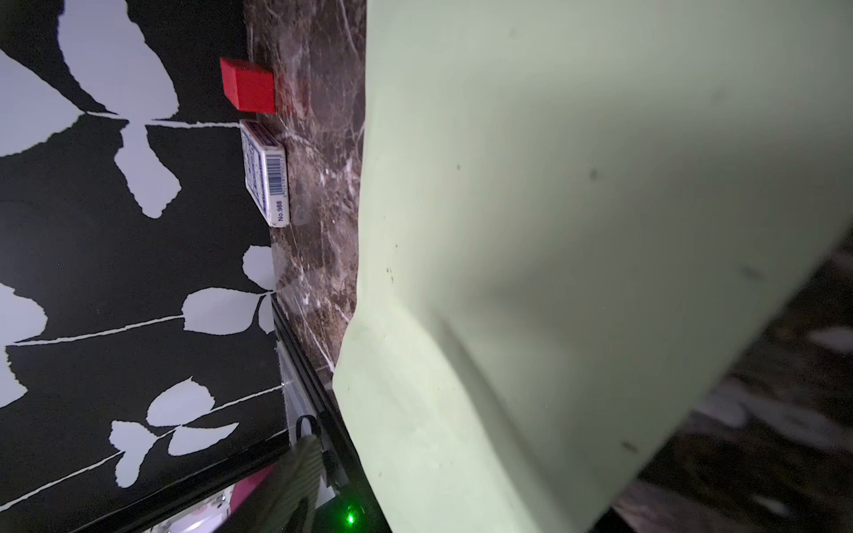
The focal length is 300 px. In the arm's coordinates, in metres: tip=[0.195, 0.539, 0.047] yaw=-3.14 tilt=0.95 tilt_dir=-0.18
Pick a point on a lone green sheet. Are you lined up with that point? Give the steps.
Lone green sheet: at (577, 231)
Where the gripper would land, going straight down: (483, 406)
Gap right in the picture ≈ 0.025 m
Gap up in the picture ≈ 0.065 m
Picture right, in the arm's axes = (cos(yaw), sin(yaw)) = (cos(-3.14), sin(-3.14)) = (-1.000, -0.002)
Picture up, in the arm's axes = (-sin(yaw), cos(yaw)) = (0.002, -1.000)
Move = gap right * picture right + gap up * picture up = 0.025 * (-1.000, -0.002) + 0.065 * (0.002, -1.000) = (-0.025, -0.065) m
Goal = tip + move = (0.195, 0.539) + (-0.025, -0.065) = (0.170, 0.474) m
Distance to move = sqrt((-0.025)^2 + (-0.065)^2) = 0.070 m
Lined up (within 0.02 m)? 0.070 >= 0.02, so no
